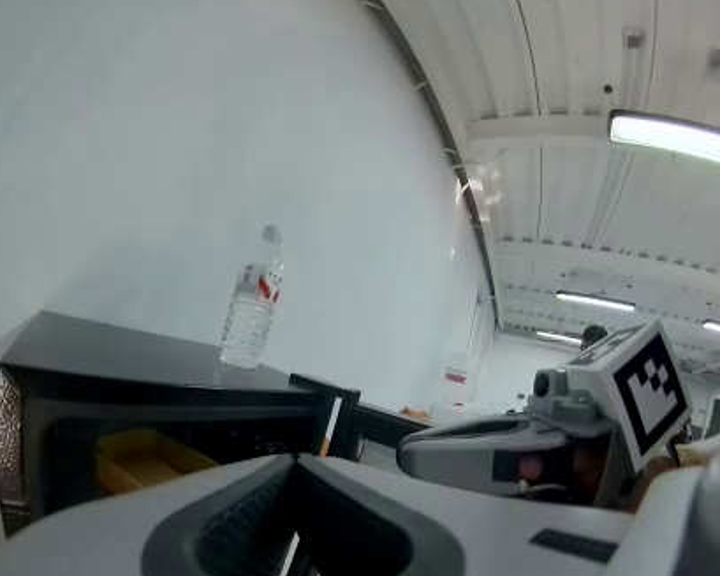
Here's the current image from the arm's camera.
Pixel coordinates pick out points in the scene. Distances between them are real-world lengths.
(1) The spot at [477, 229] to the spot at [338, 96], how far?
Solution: About 2.64 m.
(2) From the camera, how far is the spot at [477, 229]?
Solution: About 3.12 m from the camera.
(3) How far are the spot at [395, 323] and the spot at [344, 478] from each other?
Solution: Looks like 1.36 m.
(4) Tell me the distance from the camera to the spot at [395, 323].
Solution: Estimated at 1.41 m.
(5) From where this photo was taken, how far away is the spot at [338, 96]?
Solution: I'd say 0.89 m.
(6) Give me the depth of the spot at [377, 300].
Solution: Roughly 1.22 m from the viewpoint.
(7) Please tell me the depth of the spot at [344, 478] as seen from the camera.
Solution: It's about 0.07 m away.
